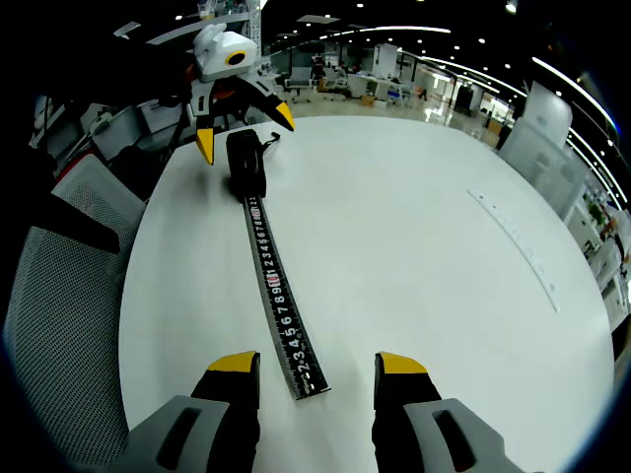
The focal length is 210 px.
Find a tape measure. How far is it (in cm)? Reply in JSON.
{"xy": [297, 355], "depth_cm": 14.4}
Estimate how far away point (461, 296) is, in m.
0.184
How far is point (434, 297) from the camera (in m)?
0.184
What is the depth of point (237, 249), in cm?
21.6
